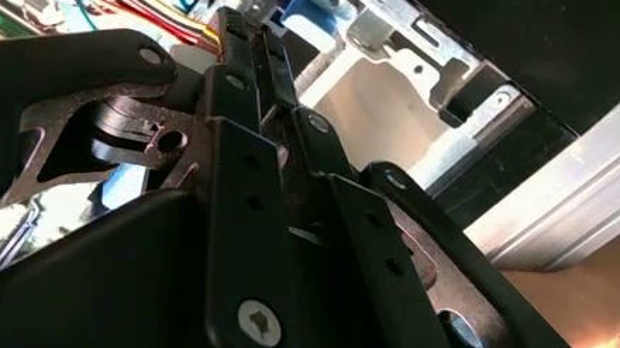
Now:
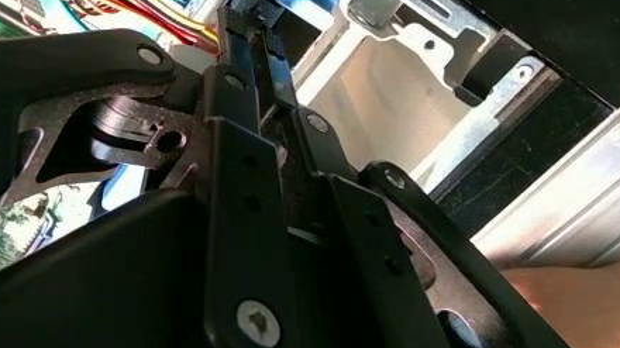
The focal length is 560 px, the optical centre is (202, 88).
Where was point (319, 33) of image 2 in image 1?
[318, 52]
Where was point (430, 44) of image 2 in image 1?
[419, 68]
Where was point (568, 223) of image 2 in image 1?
[525, 231]
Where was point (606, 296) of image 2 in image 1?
[557, 299]
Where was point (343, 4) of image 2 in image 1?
[342, 28]
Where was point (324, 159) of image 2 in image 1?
on the gripper
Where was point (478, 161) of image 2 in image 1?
[456, 177]
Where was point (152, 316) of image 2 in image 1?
on the gripper
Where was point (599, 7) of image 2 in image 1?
[571, 46]
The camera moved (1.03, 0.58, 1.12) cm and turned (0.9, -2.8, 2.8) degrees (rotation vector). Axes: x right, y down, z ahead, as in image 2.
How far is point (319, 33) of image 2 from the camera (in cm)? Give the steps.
Match in image 1: (318, 52)
Lens distortion: small
Corrected for the turn = (318, 52) rotated by (-0.9, 2.8, -2.8) degrees = (345, 54)
Parallax in x = 345 - 319 = 26 px
Pixels from centre = 345 - 202 = 143 px
Depth = (focal length * move right - pixels from centre * move ahead) / parallax = (560 * 1.03 - 143 * 1.12) / 26 = (576.8 - 160.16) / 26 = 416.64 / 26 = 16.0 cm
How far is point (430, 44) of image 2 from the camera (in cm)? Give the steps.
Match in image 1: (419, 68)
Lens distortion: small
Corrected for the turn = (419, 68) rotated by (-0.9, 2.8, -2.8) degrees = (450, 65)
Parallax in y = 65 - 44 = 21 px
Pixels from centre = 65 - 88 = -23 px
Depth = (focal length * move down - pixels from centre * move ahead) / parallax = (560 * 0.58 - (-23) * 1.12) / 21 = (324.8 - (-25.76)) / 21 = 350.56 / 21 = 16.7 cm
